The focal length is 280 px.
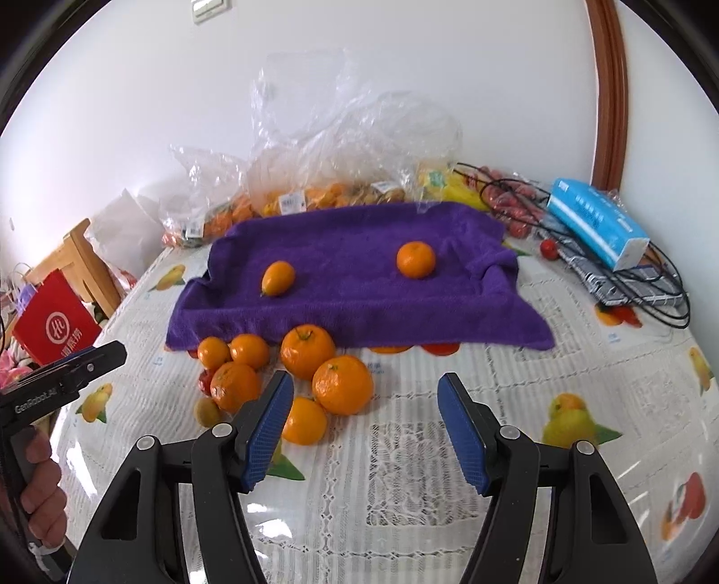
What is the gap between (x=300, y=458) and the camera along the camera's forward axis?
169 millimetres

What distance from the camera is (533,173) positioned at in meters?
0.461

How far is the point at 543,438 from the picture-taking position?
0.153 metres

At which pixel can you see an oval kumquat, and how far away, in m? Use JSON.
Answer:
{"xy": [277, 278], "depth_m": 0.282}

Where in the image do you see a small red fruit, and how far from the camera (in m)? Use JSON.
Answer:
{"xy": [205, 382], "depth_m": 0.204}

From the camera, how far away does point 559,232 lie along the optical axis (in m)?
0.302

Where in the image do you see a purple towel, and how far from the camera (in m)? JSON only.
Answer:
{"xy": [360, 278], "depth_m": 0.302}

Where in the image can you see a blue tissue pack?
(598, 225)

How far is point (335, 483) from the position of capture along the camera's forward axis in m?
0.153

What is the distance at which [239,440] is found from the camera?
6.8cm

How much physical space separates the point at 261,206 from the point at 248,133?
179 mm

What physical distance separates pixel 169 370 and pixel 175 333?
43 millimetres

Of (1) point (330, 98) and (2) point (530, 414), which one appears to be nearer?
(2) point (530, 414)

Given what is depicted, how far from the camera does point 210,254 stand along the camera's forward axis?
12.41 inches

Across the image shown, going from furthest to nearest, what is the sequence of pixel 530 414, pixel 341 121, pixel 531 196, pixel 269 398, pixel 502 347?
1. pixel 531 196
2. pixel 341 121
3. pixel 502 347
4. pixel 530 414
5. pixel 269 398

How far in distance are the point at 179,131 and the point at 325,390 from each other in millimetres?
648

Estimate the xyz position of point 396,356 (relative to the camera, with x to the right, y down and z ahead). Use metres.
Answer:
(0.026, 0.042, 0.230)

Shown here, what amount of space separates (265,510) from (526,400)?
20.5cm

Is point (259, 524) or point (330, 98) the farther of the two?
point (330, 98)

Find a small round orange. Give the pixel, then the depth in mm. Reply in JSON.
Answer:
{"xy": [415, 259], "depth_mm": 276}

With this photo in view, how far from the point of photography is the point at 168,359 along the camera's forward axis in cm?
24.9

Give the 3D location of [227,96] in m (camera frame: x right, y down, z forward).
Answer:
(-0.279, -0.424, 0.387)
